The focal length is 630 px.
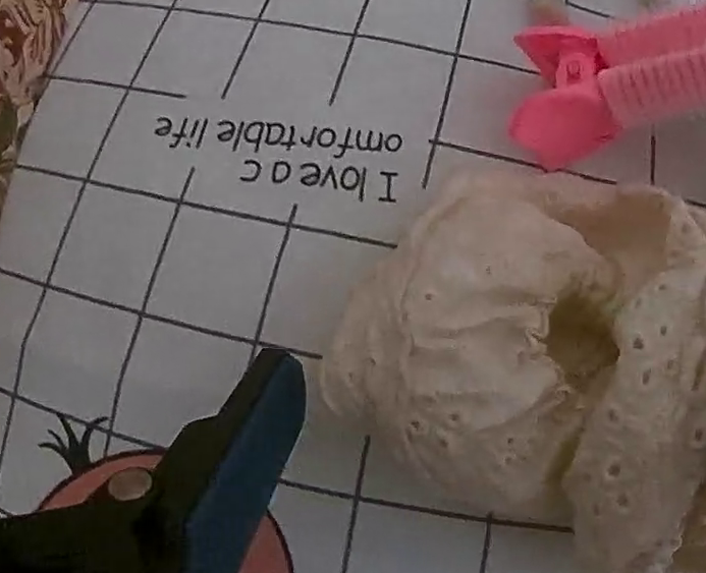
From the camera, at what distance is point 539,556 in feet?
0.411

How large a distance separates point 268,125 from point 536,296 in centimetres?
8.6

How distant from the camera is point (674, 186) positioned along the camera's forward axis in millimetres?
148

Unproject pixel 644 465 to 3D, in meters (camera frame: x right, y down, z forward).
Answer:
(0.044, 0.029, 0.087)

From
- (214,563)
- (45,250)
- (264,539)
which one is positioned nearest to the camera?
(214,563)

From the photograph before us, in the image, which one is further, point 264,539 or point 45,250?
point 45,250

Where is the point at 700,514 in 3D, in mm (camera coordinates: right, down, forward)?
(63, 47, 101)

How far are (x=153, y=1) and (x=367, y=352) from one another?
13.0 cm

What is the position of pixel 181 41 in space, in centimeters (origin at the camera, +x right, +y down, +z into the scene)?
(-5.2, -6.8, 16.7)

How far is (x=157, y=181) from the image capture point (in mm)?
154

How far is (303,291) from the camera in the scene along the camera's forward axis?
0.145m

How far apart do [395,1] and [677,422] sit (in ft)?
0.453

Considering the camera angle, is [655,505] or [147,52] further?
[147,52]

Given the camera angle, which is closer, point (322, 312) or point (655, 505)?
point (655, 505)

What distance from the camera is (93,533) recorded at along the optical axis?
0.074 m

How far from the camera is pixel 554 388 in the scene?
99 millimetres

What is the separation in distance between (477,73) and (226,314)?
0.298ft

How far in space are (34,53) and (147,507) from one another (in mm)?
135

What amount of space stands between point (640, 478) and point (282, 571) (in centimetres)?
7.9

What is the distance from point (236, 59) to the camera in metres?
0.164

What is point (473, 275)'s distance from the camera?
0.350ft

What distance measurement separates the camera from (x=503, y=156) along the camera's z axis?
0.498 ft

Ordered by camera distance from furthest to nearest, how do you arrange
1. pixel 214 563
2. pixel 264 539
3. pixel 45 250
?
pixel 45 250, pixel 264 539, pixel 214 563
